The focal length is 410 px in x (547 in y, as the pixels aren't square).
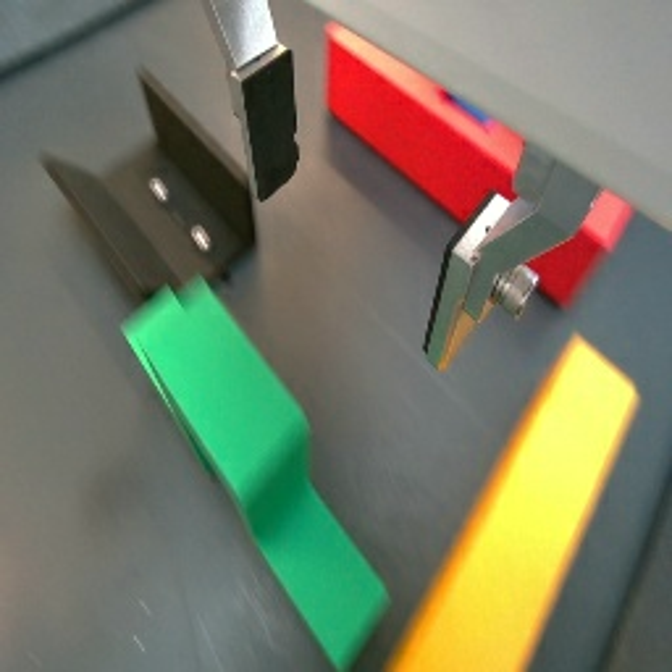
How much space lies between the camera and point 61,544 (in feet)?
0.700

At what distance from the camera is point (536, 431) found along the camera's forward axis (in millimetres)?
211

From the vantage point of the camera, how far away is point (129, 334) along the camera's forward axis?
0.703 ft

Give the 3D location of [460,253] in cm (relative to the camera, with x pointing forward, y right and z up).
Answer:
(11.6, 3.8, 1.8)

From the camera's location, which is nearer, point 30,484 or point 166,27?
point 30,484

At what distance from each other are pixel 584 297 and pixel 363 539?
0.682ft

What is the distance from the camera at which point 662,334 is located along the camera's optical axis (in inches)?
11.16

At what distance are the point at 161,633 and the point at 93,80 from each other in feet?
1.163

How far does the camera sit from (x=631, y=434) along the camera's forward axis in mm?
252

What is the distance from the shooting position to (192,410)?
0.461 feet

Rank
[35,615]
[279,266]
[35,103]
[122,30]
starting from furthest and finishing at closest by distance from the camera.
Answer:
[122,30], [35,103], [279,266], [35,615]

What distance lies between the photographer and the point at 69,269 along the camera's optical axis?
0.929 ft

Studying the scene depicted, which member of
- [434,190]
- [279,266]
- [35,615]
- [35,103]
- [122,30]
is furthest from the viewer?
[122,30]

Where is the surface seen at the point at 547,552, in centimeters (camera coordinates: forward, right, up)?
(18.7, 10.1, -7.5)

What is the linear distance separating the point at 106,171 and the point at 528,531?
33.7 centimetres

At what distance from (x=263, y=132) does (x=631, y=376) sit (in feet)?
0.866

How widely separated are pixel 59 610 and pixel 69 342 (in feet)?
0.393

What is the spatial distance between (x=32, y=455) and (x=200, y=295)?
0.153m

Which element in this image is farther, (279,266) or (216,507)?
(279,266)

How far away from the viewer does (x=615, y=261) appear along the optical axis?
308mm

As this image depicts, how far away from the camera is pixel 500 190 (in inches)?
10.87

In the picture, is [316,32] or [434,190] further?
[316,32]

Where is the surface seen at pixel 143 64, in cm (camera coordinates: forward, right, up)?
(37.9, -17.3, 19.0)
